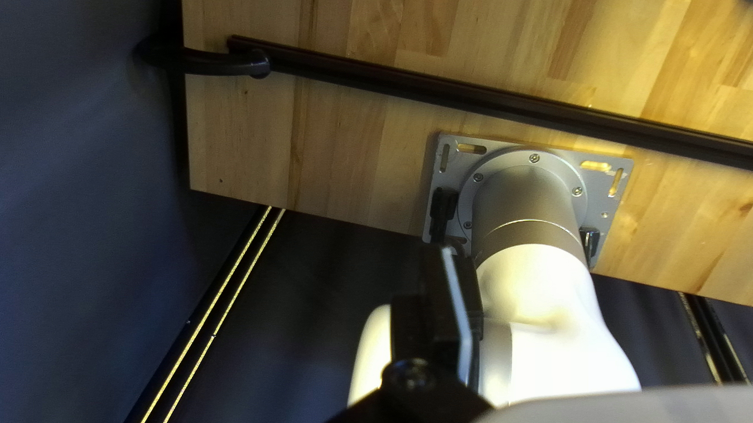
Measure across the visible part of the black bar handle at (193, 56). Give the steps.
Actual size ≈ 12.5 cm
Endpoints: (135, 49), (270, 67)
Apparent size = sqrt((270 - 135)^2 + (67 - 49)^2) = 136 px
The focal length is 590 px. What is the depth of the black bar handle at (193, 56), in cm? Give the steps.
Depth = focal length * actual size / apparent size = 590 * 12.5 / 136 = 54.2 cm
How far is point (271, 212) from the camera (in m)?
1.037
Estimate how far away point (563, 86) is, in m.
0.528
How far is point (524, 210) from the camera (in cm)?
47.4
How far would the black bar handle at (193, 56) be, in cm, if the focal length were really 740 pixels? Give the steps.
Depth = focal length * actual size / apparent size = 740 * 12.5 / 136 = 68.0 cm
